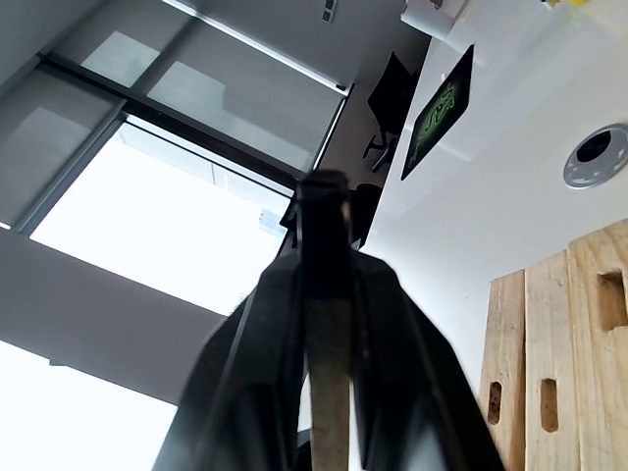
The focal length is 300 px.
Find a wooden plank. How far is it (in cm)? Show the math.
Location: (502, 387)
Edges: (482, 370), (524, 370)
Size in pixels = 524 − 482 = 42 px
Real size ≈ 3.3 cm
Distance from the camera = focal length × real size ÷ size in pixels = 300 × 3.3 ÷ 42 = 23.6 cm
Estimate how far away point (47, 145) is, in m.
1.69
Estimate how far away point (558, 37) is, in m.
0.38
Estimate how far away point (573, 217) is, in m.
0.25
